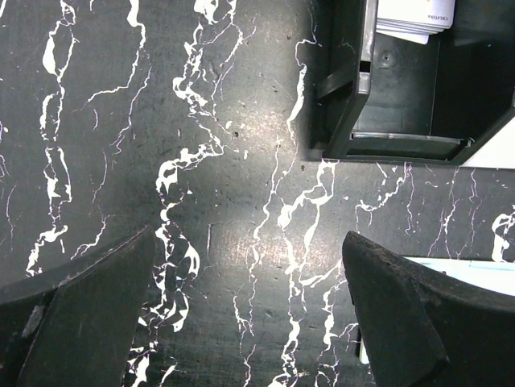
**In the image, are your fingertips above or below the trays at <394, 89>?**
The fingertips appear below the trays at <394, 89> in the image.

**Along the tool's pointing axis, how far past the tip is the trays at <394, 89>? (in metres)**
Approx. 0.167 m.

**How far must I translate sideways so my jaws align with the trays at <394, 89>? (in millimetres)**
126 mm to the right, roughly.

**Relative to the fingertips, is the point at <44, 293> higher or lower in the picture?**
The point at <44, 293> is lower in the picture.

